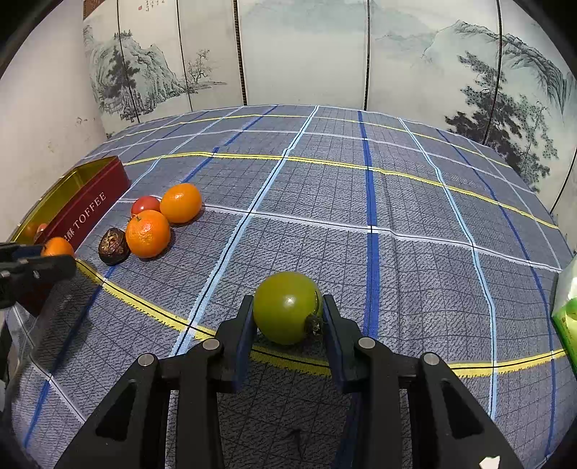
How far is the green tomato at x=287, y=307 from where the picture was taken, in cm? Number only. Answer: 9.2
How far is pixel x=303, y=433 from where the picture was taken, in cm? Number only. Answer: 7.8
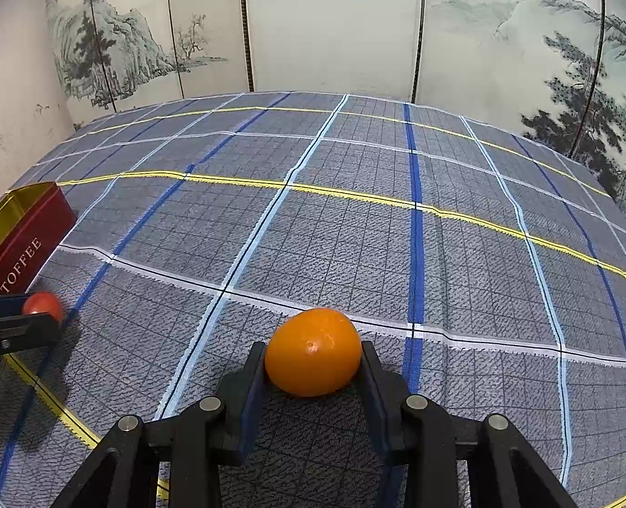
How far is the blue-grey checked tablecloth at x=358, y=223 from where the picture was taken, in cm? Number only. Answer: 18.8
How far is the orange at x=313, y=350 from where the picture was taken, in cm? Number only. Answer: 9.4
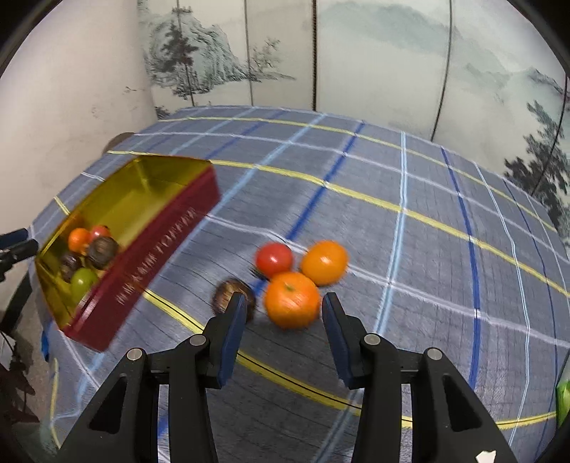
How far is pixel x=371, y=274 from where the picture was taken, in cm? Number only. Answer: 18.1
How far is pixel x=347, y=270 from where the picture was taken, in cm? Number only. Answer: 18.5
